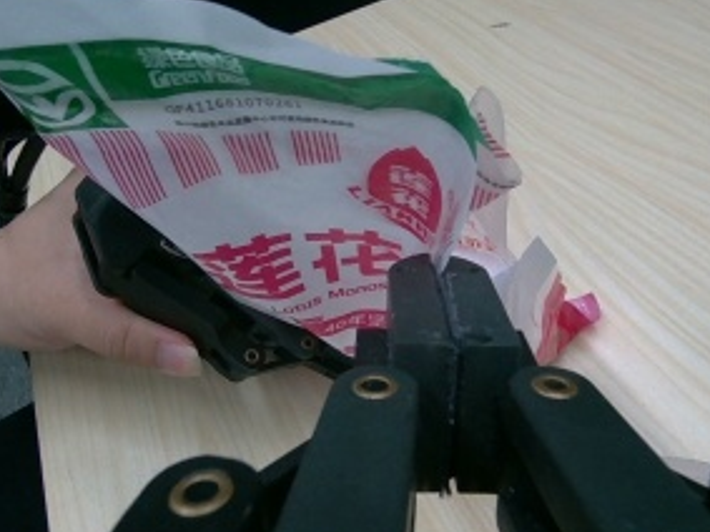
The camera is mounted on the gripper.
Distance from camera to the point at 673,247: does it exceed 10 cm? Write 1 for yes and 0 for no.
1
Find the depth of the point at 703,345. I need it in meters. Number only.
0.22
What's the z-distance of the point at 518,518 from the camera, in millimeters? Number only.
73
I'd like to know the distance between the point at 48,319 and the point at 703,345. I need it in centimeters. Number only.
27
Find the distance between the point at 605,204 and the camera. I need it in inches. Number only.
11
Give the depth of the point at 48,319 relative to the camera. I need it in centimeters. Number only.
22
